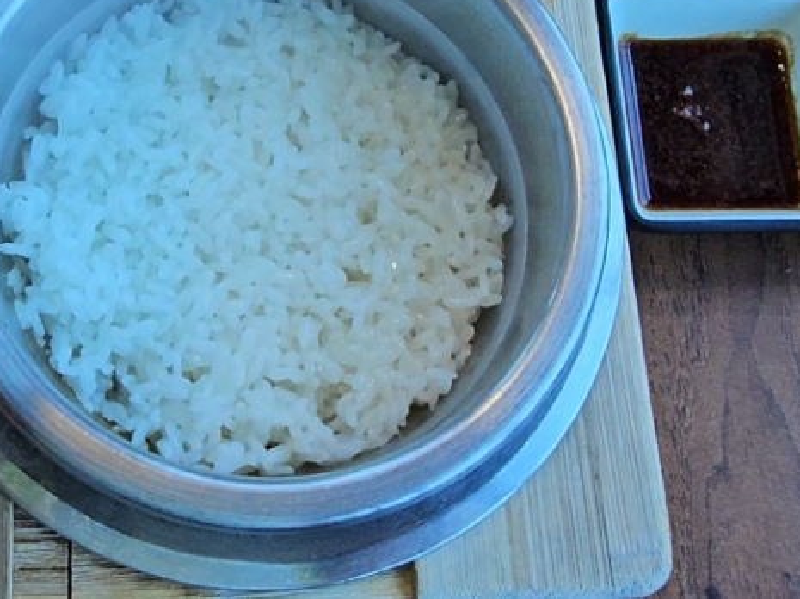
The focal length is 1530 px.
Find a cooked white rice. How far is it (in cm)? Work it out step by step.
Pixel: (253, 228)
Opposite edges: (43, 97), (463, 362)
Apparent size = √((463 − 43)² + (362 − 97)²) = 497 px
Real size ≈ 11.6 cm
Distance from the camera = focal length × real size ÷ apparent size = 1530 × 11.6 ÷ 497 = 35.7 cm
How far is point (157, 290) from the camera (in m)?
0.344
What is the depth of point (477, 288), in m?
0.354
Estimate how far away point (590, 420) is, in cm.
34.4
